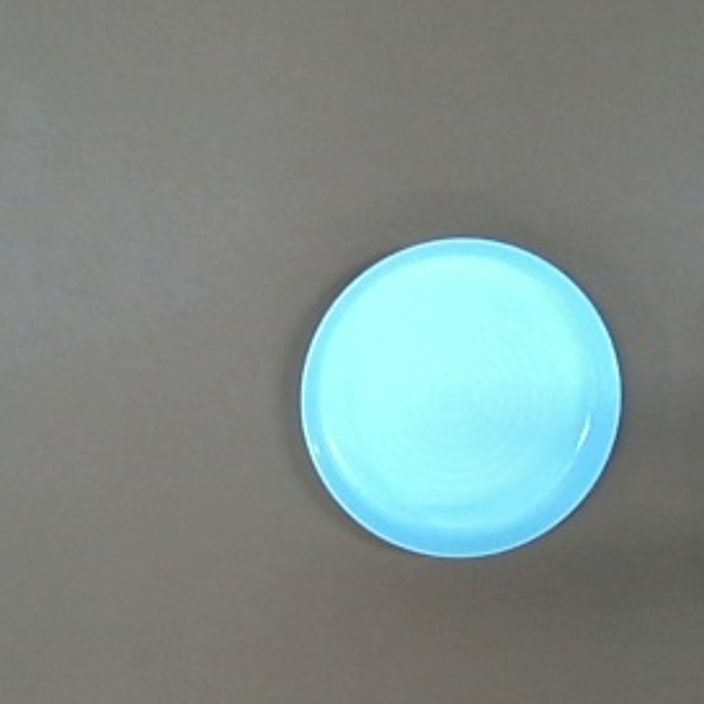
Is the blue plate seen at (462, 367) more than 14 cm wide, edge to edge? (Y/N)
Y
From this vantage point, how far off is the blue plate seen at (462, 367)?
Approximately 592 mm.
